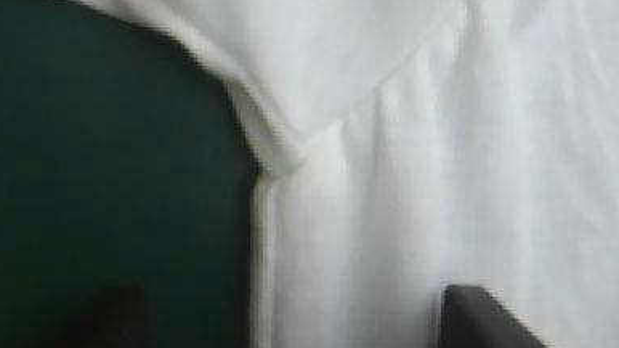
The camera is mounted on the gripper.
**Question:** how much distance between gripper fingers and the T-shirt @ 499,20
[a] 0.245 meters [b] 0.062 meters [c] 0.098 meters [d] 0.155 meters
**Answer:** [b] 0.062 meters

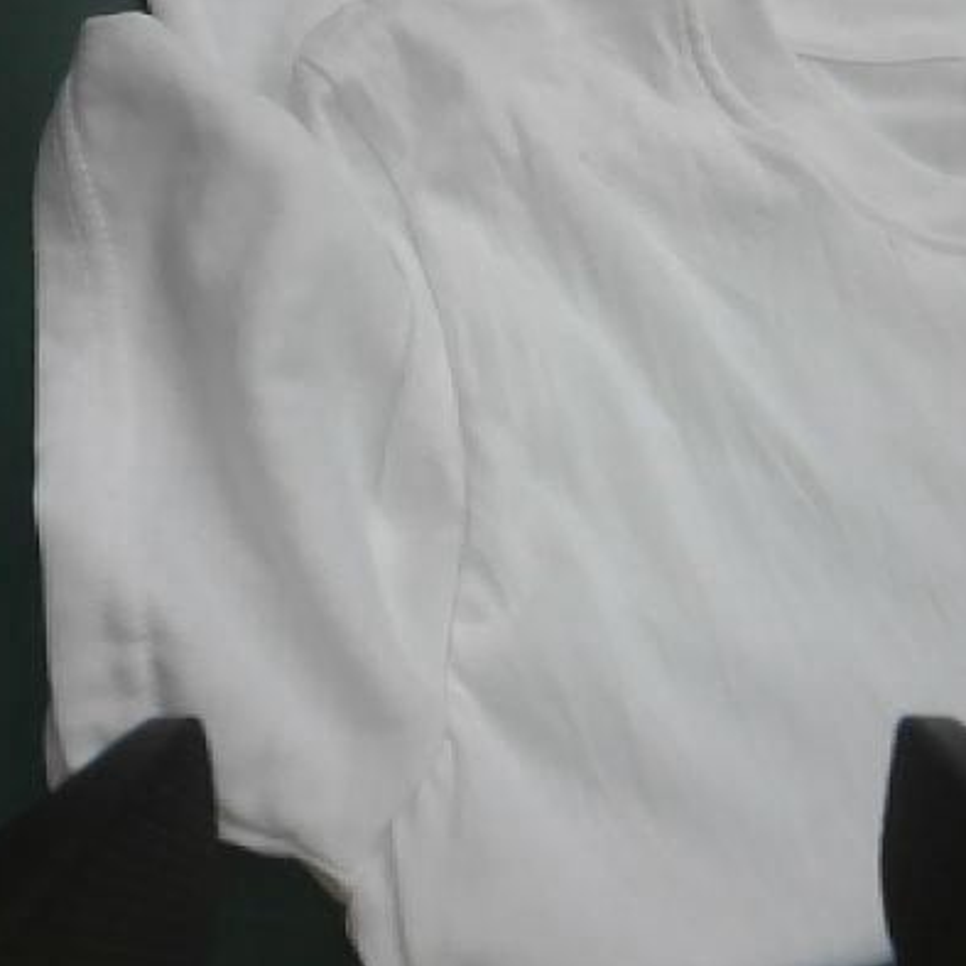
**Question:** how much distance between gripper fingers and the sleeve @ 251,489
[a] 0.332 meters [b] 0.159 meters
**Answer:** [b] 0.159 meters

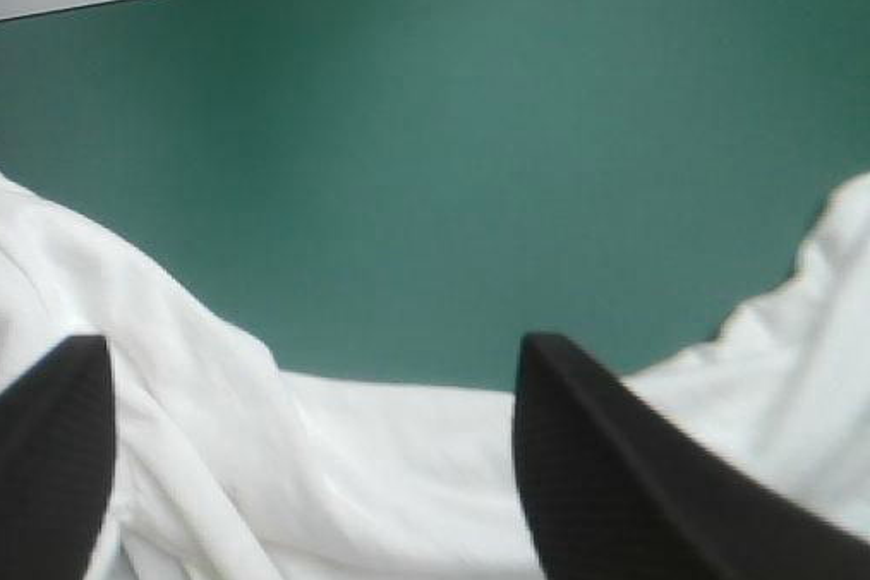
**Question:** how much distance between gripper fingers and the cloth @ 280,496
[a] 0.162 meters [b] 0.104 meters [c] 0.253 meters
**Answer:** [c] 0.253 meters

